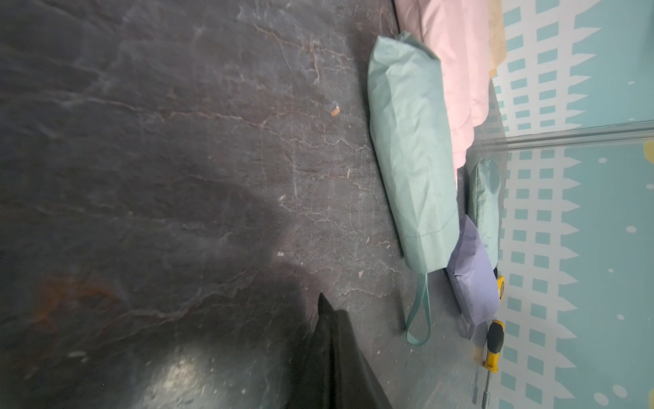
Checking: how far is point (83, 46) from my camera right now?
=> Roughly 69 mm
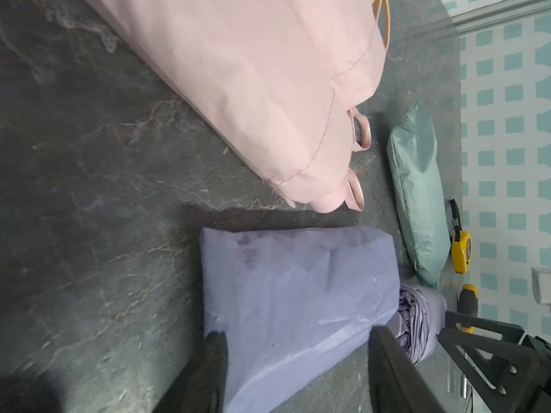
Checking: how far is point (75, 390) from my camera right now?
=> Roughly 114 mm
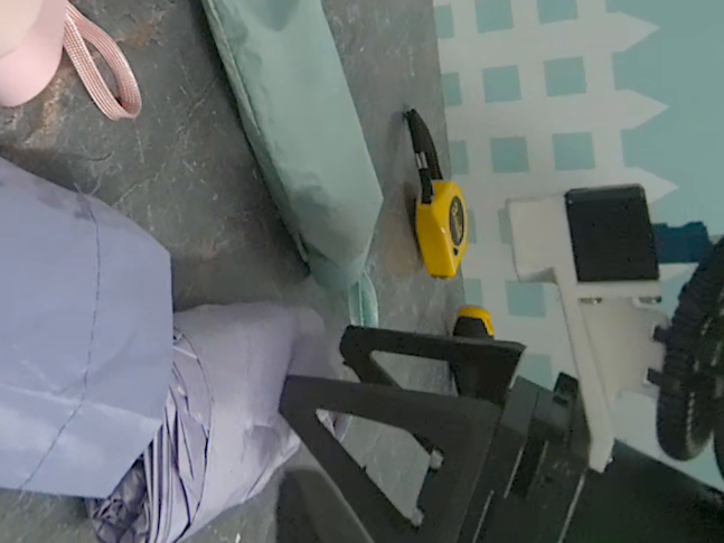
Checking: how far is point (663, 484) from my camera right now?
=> Roughly 336 mm
